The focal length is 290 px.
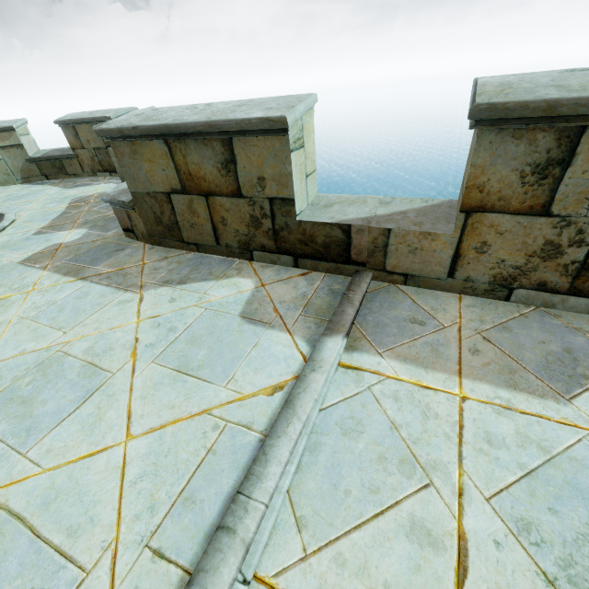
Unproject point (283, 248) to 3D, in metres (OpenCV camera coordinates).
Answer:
(-0.11, -0.50, 3.19)

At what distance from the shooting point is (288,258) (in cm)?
324

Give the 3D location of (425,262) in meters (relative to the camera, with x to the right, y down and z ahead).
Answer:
(1.16, -0.28, 2.61)

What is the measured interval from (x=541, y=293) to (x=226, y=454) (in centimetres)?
262

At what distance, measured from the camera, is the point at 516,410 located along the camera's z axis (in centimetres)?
173

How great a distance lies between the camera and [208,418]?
188cm

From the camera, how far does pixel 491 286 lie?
2.49 metres

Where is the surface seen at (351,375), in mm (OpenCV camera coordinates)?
(393, 559, 2043)

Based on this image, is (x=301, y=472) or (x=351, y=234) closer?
(x=301, y=472)

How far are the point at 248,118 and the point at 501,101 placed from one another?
71.8 inches

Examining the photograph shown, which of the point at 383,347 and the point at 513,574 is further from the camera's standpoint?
the point at 383,347

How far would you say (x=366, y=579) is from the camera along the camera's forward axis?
1.21 metres

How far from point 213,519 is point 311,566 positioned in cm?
50

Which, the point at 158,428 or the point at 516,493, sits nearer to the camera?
the point at 516,493

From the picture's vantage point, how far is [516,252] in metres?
2.26

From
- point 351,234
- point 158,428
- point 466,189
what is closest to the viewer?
point 158,428

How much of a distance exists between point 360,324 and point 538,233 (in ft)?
4.72

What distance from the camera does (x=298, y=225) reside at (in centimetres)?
295

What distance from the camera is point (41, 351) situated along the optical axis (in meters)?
2.54

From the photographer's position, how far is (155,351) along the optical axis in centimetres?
242

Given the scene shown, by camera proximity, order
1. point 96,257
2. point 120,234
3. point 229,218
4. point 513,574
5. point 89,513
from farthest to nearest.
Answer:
point 120,234 > point 96,257 > point 229,218 > point 89,513 > point 513,574

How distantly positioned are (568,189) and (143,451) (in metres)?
3.14

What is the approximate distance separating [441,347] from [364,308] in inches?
27.0
